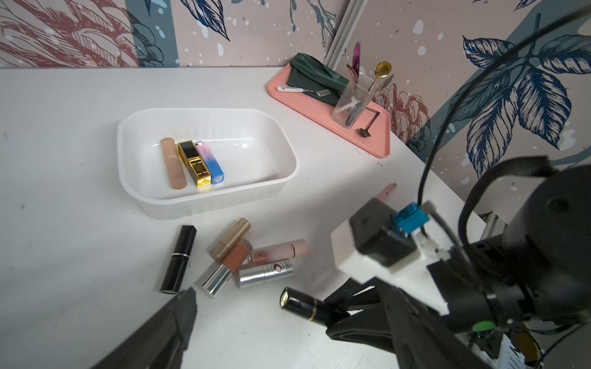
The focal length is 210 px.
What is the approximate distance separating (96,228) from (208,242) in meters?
0.132

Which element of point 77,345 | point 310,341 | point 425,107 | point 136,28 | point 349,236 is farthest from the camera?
point 425,107

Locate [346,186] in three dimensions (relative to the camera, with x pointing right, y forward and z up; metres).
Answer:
(0.120, 0.457, -0.013)

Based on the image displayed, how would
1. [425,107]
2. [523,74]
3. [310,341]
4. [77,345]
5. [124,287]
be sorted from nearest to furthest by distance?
[77,345] → [124,287] → [310,341] → [523,74] → [425,107]

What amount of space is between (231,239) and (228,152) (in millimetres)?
169

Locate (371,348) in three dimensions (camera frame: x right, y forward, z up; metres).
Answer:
(0.110, 0.285, -0.217)

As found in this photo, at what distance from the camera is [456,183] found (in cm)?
65.8

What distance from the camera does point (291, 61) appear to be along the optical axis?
0.671 metres

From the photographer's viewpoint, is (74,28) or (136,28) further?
(136,28)

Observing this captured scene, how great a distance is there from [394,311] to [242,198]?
0.856 ft

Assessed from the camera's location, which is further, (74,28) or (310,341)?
(74,28)

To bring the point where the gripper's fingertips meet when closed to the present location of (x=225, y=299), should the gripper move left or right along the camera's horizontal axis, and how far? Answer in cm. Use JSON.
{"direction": "left", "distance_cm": 8.3}

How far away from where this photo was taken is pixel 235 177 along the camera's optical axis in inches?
14.56

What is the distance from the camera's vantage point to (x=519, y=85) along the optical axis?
50.2 centimetres

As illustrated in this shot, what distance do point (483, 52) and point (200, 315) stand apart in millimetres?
803

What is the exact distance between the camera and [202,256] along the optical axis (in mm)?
279

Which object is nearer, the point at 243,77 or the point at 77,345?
the point at 77,345

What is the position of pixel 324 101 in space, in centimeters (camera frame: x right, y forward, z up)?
(10.1, 63.4, 22.4)

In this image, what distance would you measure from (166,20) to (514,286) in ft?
2.233

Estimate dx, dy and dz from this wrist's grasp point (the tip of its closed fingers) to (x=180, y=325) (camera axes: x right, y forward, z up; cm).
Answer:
(-4.5, -1.2, -0.4)

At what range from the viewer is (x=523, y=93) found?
0.501m

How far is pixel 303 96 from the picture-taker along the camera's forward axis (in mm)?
614

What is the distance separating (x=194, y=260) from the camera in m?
0.273

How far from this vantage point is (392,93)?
0.720 meters

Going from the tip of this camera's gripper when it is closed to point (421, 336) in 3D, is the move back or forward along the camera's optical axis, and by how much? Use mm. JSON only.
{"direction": "back", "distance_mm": 23}

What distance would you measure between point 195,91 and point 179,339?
1.594 ft

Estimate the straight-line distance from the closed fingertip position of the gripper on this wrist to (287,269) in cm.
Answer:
21.4
